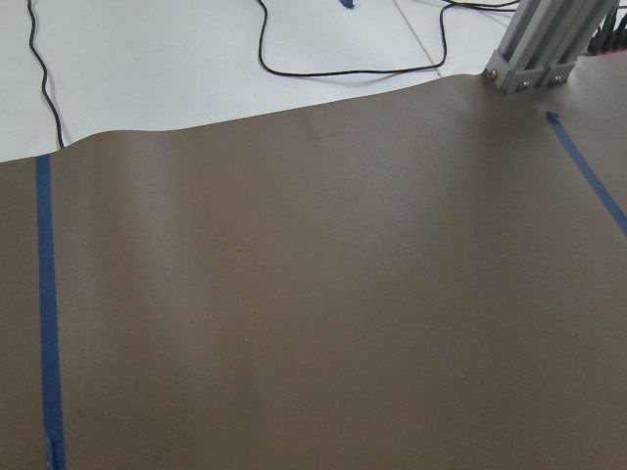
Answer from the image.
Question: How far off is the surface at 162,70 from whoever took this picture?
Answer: Roughly 53.3 cm from the viewpoint.

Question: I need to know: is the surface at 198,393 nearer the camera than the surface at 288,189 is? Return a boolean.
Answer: True

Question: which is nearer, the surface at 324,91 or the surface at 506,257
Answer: The surface at 506,257, it seems.

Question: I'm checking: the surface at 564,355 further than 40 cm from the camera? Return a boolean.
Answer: False

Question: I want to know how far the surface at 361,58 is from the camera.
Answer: About 56.5 cm.

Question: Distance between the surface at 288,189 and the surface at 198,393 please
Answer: Estimated: 15.1 cm.

